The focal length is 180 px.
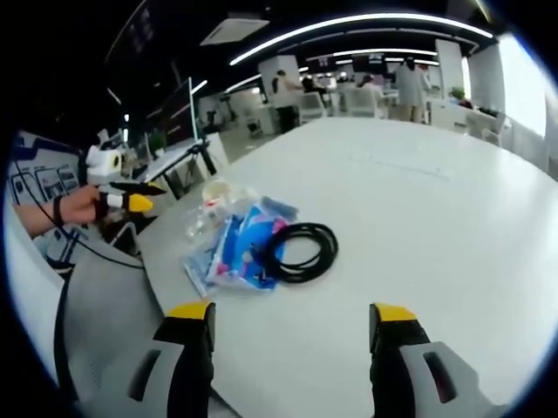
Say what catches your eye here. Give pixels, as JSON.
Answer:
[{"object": "cable", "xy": [298, 250]}]

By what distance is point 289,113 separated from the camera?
2923mm

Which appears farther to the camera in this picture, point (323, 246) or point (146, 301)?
point (146, 301)

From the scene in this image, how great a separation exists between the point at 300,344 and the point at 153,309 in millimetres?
329

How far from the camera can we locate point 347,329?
0.167 m

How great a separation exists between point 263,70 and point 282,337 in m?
4.965

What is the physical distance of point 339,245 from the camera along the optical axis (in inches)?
10.44

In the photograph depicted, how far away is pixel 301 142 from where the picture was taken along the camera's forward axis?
0.703 m

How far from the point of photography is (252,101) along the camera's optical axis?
3.966 metres

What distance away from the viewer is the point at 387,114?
2.225 metres

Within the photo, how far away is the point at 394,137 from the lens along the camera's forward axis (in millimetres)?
574

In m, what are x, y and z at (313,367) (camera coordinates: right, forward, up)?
(0.027, 0.142, -0.156)

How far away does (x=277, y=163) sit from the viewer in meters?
0.577

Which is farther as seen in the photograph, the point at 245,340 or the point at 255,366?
the point at 245,340

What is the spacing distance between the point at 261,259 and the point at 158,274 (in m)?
0.245

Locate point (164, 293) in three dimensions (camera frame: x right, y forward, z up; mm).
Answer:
(-223, 260, -140)

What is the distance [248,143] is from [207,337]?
406.9cm

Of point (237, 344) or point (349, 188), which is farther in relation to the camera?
point (349, 188)
